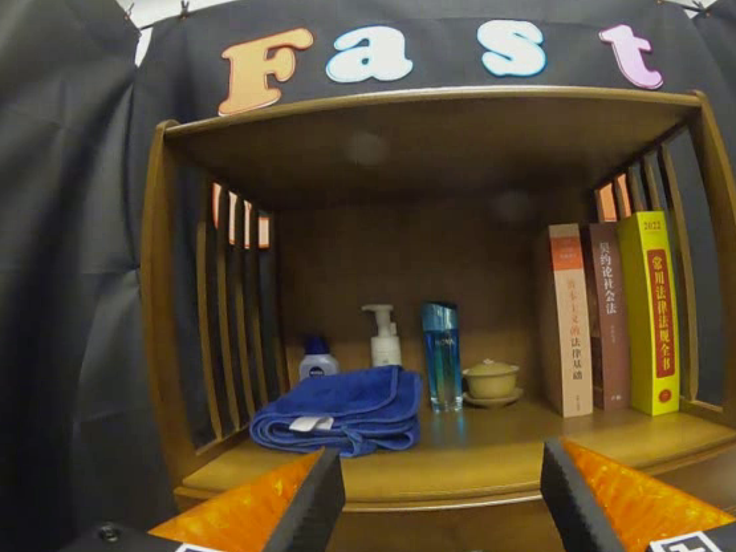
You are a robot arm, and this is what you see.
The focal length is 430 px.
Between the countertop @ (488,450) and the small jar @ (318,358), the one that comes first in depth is the countertop.
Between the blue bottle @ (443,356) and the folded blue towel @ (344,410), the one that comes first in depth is the folded blue towel.
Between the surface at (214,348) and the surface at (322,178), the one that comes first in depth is the surface at (214,348).
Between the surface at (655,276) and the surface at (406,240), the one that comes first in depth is the surface at (655,276).
